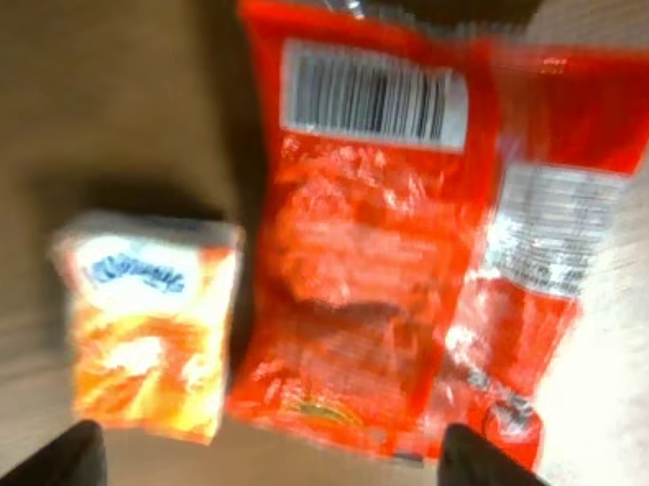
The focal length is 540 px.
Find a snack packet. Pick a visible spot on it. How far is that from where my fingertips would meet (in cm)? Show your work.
Where the fingertips would meet: at (268, 449), depth ≈ 9.5 cm
Snack packet: at (148, 266), depth ≈ 15.4 cm
Forward = object depth − fingertip depth = 15.4 − 9.5 = 5.9 cm
Right of the fingertips ≈ -3.5 cm
Down from the fingertips ≈ -3.1 cm
Straight-line distance = √(forward² + right² + down²) = √(5.9² + (-3.5)² + (-3.1)²) = 7.5 cm
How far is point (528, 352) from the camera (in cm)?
14.2
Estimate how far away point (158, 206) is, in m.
0.174
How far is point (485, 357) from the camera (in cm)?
15.0
